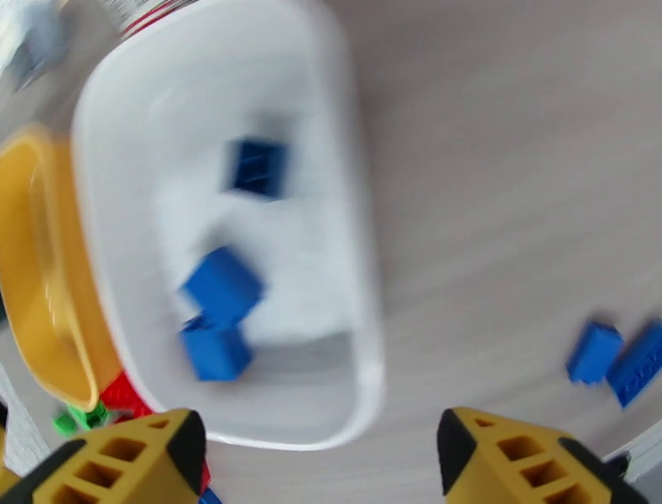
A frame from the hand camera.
Is it more than 100 millimeters from the camera to the surface at (398, 93)? True or false?
true

So is the surface at (96, 296) further from the camera than 120 millimeters, would you say? True or false?
true

the depth at the surface at (325, 145)?
195 millimeters, roughly.

